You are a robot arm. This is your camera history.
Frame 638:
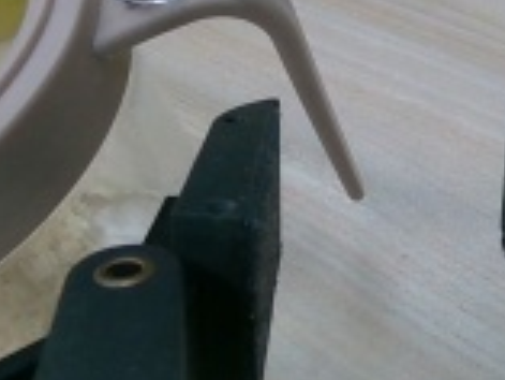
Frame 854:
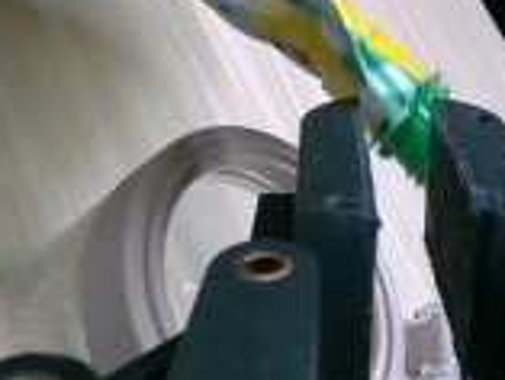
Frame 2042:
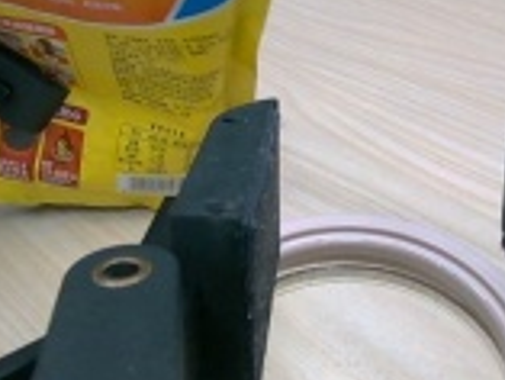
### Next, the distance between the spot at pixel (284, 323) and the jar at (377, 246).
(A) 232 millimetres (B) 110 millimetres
B

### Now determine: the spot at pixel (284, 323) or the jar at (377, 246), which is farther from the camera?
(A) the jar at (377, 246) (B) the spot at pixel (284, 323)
B

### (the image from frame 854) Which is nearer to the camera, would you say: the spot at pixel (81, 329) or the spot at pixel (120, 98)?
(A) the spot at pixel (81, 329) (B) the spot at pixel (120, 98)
A

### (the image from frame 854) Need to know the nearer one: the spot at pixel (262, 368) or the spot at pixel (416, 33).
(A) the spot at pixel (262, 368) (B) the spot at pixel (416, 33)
A

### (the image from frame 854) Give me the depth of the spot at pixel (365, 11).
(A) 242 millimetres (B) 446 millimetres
B

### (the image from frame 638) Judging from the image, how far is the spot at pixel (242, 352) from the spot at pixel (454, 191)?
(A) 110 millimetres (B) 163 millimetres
A

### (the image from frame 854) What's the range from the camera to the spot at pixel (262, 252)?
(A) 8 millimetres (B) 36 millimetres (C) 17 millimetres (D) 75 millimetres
D

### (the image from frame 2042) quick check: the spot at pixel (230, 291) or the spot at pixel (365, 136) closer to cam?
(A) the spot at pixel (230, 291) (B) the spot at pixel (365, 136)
A

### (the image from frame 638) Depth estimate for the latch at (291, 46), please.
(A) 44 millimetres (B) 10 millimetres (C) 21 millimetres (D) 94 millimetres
D

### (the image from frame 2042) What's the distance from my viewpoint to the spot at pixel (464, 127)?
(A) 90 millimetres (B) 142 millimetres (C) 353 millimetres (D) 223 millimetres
C

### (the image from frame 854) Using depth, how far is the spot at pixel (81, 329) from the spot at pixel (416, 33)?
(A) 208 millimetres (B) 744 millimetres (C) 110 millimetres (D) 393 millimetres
D

